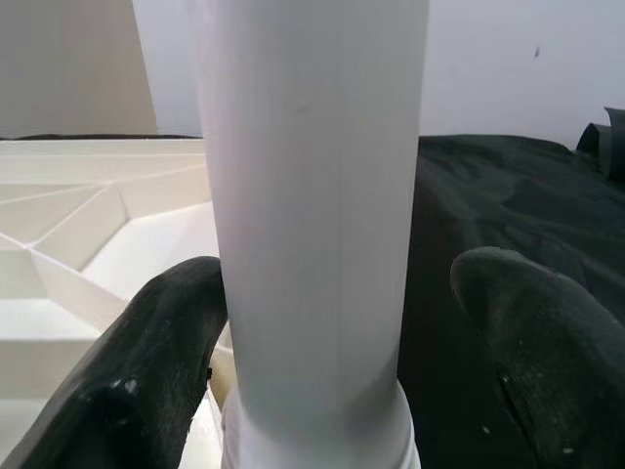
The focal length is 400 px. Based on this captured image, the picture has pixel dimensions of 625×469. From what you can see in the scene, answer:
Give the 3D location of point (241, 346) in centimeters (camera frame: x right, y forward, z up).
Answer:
(-1.4, 7.7, -2.3)

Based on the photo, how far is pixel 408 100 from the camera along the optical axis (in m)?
0.06

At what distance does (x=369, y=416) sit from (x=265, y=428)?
2.2cm

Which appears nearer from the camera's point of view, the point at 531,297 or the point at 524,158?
the point at 531,297

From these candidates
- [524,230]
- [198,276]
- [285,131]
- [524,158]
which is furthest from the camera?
[524,158]

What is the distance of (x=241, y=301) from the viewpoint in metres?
0.07

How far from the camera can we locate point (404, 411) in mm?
87

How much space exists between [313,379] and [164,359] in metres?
0.03

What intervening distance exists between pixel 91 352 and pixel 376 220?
0.05 meters

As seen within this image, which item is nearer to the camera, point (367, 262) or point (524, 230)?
point (367, 262)

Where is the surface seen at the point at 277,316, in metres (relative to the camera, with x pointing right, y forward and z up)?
(-0.006, 0.069, -0.015)

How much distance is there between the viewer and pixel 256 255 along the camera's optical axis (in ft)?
0.22

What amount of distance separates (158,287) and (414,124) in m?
0.06

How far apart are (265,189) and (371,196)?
1.7 centimetres

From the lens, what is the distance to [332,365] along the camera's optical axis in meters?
0.07

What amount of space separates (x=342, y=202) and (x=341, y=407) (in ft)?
0.13

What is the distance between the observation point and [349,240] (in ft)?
0.21

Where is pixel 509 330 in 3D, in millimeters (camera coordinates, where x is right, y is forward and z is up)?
(39, 76, -20)

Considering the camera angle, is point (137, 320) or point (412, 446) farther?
point (412, 446)

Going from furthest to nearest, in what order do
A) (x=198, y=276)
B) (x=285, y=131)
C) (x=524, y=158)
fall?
(x=524, y=158) > (x=198, y=276) > (x=285, y=131)

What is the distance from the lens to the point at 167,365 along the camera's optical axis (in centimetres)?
6.6

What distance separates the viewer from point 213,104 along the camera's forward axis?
0.201ft

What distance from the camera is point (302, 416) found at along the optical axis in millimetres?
76
